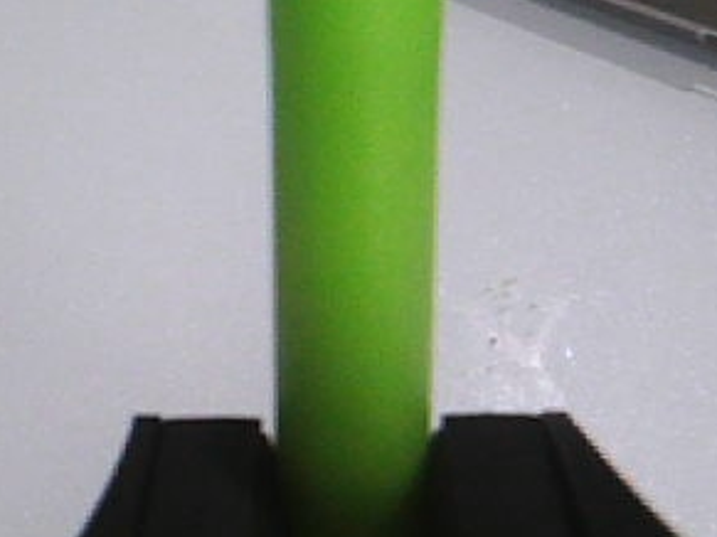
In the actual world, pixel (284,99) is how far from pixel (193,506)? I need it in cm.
approx. 3.3 cm
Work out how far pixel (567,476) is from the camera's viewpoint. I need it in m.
approx. 0.103 m
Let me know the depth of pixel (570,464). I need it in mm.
approx. 105 mm
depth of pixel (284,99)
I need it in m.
approx. 0.095 m
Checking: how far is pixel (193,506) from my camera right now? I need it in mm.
approx. 99 mm
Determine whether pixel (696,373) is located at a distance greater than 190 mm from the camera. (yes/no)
yes
